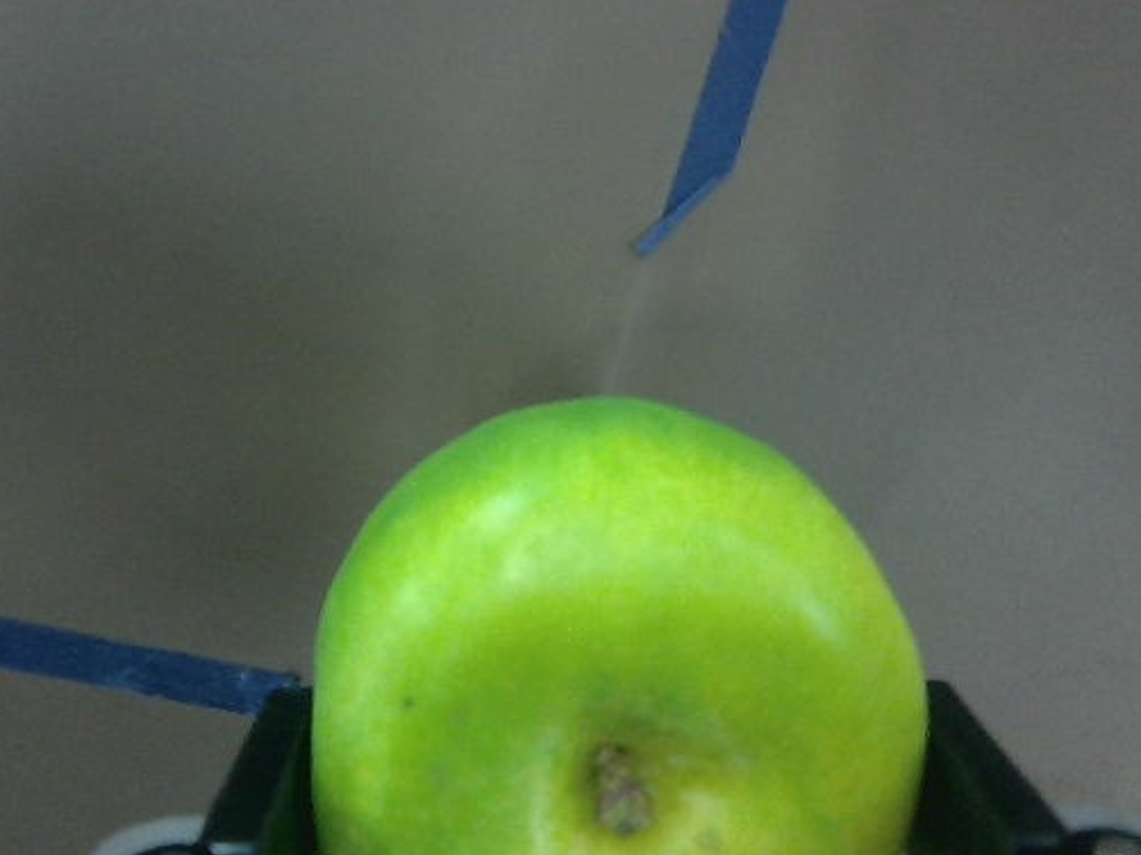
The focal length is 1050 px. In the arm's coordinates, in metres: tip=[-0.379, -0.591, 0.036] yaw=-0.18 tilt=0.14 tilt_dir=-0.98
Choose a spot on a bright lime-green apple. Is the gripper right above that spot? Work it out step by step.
Bright lime-green apple: at (617, 656)
Going straight down, the gripper lands at: (601, 717)
Error right in the picture ≈ -0.002 m
Error up in the picture ≈ 0.023 m
Picture right, in the arm's axes = (cos(yaw), sin(yaw)) = (cos(-0.18), sin(-0.18)) = (0.984, -0.179)
Picture up, in the arm's axes = (-sin(yaw), cos(yaw)) = (0.179, 0.984)
Move = error right * picture right + error up * picture up = -0.002 * (0.984, -0.179) + 0.023 * (0.179, 0.984) = (0.002, 0.023) m
Goal = tip + move = (-0.379, -0.591) + (0.002, 0.023) = (-0.377, -0.568) m
Distance to move = sqrt(0.002^2 + 0.023^2) = 0.023 m
Lined up (within 0.02 m)? 0.023 >= 0.02, so no
